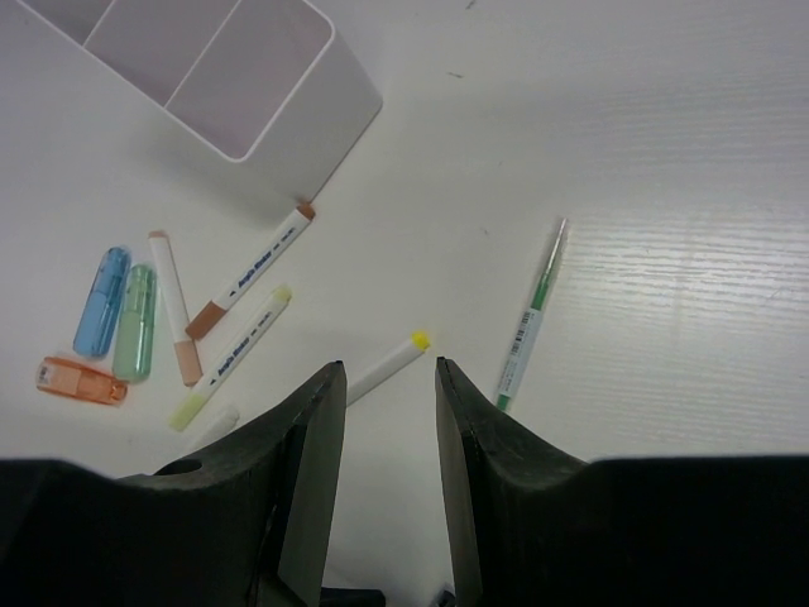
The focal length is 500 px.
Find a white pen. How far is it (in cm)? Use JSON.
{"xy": [298, 220], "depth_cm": 32.9}
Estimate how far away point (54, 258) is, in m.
0.417
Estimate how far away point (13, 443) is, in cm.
39.4
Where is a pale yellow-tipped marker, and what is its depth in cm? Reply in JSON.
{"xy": [397, 359], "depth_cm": 29.0}
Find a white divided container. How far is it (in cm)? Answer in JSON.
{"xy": [259, 76], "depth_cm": 29.6}
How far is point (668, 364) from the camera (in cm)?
24.6
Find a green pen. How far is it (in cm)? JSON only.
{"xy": [135, 323], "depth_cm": 35.9}
